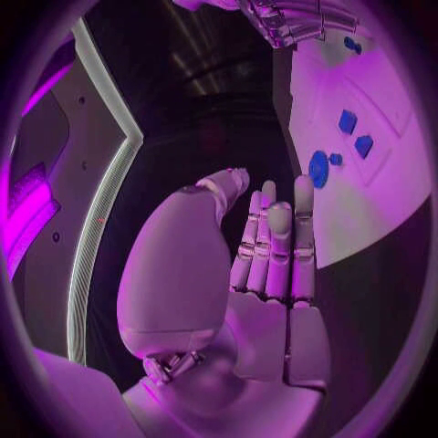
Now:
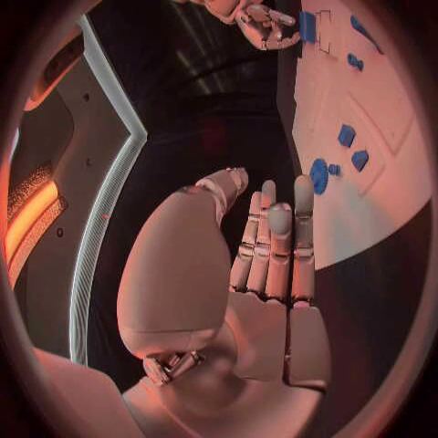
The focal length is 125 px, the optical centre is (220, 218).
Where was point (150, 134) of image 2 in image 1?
[146, 136]
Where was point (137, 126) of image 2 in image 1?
[133, 128]
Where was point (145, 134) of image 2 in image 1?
[141, 136]
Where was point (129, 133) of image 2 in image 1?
[125, 136]
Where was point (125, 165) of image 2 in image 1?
[122, 168]
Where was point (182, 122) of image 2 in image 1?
[179, 123]
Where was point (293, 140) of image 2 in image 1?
[290, 136]
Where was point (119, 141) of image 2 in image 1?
[115, 144]
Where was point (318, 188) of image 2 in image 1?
[318, 181]
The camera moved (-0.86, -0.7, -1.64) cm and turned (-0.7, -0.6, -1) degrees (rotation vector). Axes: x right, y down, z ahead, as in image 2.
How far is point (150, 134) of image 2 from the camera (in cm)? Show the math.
In image 1: (146, 136)
Lens distortion: too large to triangulate
Depth ≈ 143.4 cm
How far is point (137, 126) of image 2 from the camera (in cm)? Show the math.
In image 1: (133, 128)
Lens distortion: too large to triangulate
Depth ≈ 128.8 cm
